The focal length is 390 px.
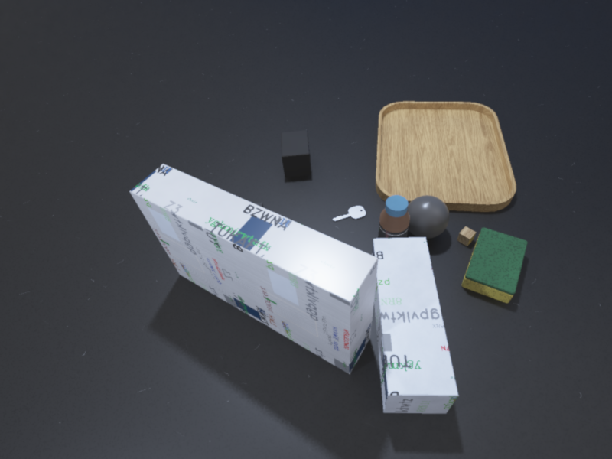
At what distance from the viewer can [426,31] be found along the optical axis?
1.058 meters

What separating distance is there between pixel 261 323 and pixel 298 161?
0.304m

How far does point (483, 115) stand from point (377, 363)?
57.7 centimetres

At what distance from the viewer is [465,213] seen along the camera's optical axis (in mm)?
638

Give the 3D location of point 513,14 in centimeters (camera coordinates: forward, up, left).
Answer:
(108.2, 60.2, -58.1)

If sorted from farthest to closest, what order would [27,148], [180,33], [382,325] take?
1. [180,33]
2. [27,148]
3. [382,325]

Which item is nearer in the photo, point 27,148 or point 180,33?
point 27,148

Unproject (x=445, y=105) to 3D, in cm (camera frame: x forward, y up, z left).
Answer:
(81.3, 26.0, -29.3)

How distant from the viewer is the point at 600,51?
92.0 centimetres

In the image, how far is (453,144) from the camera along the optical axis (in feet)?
2.444

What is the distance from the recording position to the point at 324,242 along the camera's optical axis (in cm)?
39.1

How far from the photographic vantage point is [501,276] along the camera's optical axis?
525 mm

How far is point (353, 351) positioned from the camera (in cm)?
45.0

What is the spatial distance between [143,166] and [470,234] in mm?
628

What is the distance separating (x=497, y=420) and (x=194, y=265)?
41.6cm

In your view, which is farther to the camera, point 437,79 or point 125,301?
point 437,79

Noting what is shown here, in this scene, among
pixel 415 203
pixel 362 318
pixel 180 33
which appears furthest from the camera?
pixel 180 33

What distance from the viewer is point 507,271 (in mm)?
530

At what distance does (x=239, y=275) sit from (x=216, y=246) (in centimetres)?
4.7

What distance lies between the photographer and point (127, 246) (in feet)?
2.141

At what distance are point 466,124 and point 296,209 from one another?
0.399 m

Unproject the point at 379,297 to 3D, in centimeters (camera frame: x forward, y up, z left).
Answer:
(47.7, -8.3, -9.0)
